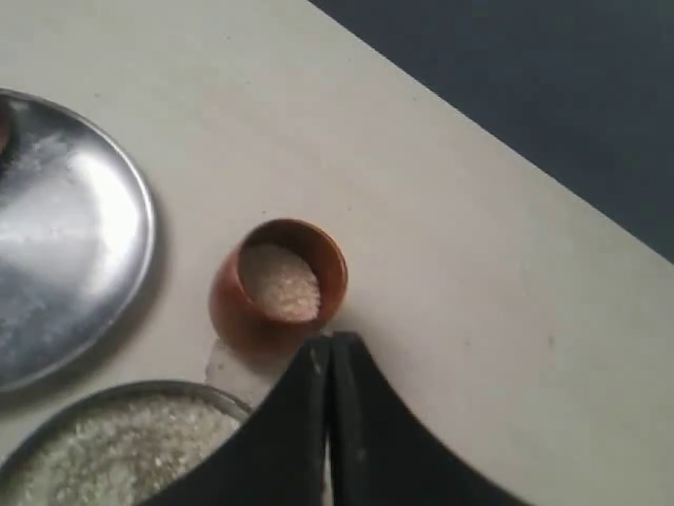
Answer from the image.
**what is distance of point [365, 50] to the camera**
Depth: 21 inches.

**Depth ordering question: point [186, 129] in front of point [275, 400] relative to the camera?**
No

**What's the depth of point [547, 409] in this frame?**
Point [547, 409] sits about 16 inches away.

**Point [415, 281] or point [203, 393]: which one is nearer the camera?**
The closer one is point [203, 393].

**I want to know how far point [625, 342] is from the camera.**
Somewhere near 19 inches.

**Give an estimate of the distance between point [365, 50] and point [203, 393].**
~16 inches

